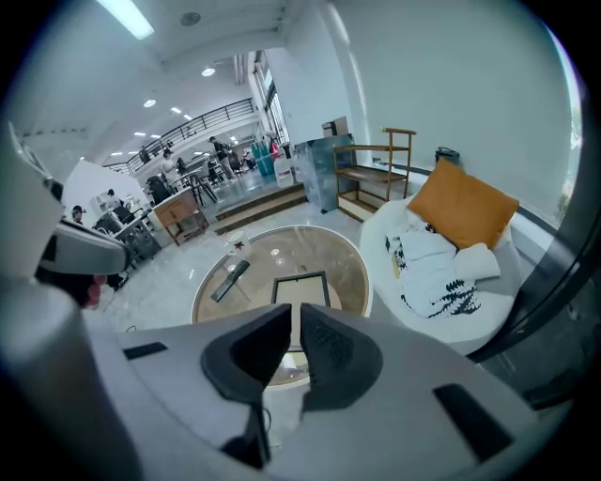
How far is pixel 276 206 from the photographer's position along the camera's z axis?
6.499 feet

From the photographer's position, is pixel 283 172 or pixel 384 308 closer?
pixel 384 308

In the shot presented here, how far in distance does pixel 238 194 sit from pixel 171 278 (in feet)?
6.107

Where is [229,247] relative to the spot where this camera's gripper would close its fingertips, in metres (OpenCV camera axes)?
(-0.265, -0.010, 0.415)

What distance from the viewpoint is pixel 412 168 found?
1098 millimetres

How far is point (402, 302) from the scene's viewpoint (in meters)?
0.508

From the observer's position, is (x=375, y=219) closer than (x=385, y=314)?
No

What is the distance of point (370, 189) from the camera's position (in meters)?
1.438

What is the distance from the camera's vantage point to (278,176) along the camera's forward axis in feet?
7.256

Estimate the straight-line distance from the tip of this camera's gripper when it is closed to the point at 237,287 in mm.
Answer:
414

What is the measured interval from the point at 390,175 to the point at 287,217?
1249mm

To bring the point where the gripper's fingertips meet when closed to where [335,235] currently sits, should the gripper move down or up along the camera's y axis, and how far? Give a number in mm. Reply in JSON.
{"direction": "up", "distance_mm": 58}

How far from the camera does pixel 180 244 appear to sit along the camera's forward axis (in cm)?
203.6

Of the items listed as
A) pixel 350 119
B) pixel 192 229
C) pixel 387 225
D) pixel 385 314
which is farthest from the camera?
pixel 192 229

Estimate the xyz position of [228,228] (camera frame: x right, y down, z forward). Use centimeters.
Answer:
(-99.9, -11.0, 188.7)

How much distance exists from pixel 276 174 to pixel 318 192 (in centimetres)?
106.7

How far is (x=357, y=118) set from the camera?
120.0 cm

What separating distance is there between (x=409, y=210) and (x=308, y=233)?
0.702m

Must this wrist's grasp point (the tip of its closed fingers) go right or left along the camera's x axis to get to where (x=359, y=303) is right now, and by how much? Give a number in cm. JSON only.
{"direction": "right", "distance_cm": 16.8}

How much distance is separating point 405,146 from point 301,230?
1313 mm

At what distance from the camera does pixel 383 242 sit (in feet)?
2.395

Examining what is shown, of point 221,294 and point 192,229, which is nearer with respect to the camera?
point 221,294

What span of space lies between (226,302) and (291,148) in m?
2.752

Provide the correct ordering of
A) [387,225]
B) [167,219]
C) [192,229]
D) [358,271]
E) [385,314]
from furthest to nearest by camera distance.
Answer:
[192,229] > [167,219] > [387,225] > [385,314] > [358,271]

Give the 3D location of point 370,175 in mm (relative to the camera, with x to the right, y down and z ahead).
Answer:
(599, -516, 1066)

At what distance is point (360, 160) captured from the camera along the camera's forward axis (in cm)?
145.1

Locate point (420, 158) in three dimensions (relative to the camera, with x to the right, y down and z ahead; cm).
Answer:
(107.7, -69.7, 93.9)
